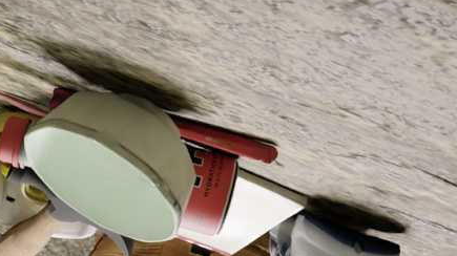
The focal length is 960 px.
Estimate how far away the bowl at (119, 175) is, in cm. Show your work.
Edges: (27, 165), (194, 165)
True size across the view ≈ 11.0 cm
Size in pixels = 194 - 27 = 167 px
Depth = focal length × true size / size in pixels = 960 × 11.0 / 167 = 63.2 cm
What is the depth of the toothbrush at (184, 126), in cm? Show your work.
Edges: (52, 95), (278, 154)
True size across the view ≈ 16.2 cm
Size in pixels = √((278 - 52)² + (154 - 95)²) = 234 px
Depth = focal length × true size / size in pixels = 960 × 16.2 / 234 = 66.5 cm
